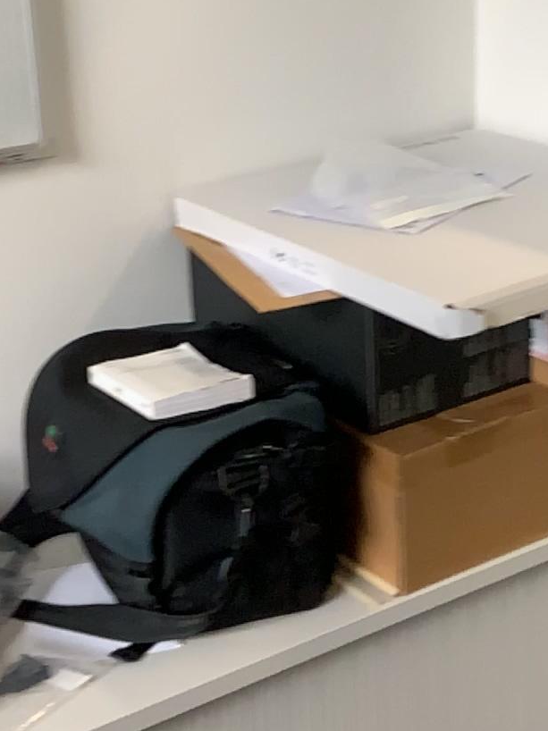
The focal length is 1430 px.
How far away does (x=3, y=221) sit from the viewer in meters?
1.69

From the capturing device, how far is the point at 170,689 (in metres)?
1.48

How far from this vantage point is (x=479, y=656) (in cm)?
173

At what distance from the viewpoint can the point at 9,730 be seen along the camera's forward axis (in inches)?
55.0

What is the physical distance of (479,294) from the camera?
143 cm

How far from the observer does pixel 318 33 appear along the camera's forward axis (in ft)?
6.14

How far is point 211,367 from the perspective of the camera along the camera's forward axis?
5.14 feet

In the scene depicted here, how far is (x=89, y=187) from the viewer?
5.72 feet

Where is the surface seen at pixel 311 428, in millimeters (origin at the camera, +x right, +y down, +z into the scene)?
(40, 66, 1519)

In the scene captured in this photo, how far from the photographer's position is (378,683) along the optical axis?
5.42ft
